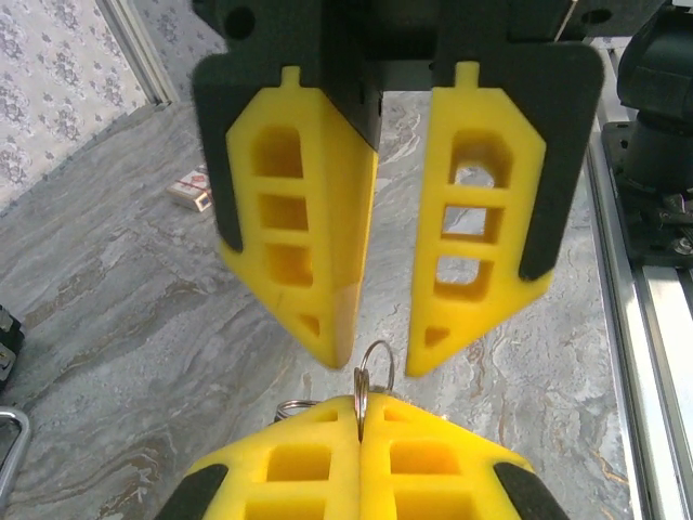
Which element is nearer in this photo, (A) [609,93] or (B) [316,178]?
(B) [316,178]

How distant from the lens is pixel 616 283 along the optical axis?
0.315 m

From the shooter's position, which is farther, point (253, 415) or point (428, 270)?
point (253, 415)

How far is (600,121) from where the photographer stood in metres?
0.464

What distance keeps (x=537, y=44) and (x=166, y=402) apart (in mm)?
329

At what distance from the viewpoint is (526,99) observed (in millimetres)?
67

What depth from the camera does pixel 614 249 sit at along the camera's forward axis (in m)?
0.337

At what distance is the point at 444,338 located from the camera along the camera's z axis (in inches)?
3.47

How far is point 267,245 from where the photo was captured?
0.290ft

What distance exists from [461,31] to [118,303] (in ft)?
1.363

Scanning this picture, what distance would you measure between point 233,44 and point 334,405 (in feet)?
0.231

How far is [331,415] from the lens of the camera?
8.2 cm

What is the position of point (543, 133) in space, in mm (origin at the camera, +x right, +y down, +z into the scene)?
(31, -21, 69)

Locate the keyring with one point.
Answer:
[377, 366]

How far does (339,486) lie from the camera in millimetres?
59

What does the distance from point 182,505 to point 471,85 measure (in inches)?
2.93

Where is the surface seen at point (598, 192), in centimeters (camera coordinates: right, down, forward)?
(22.6, -6.3, 38.7)
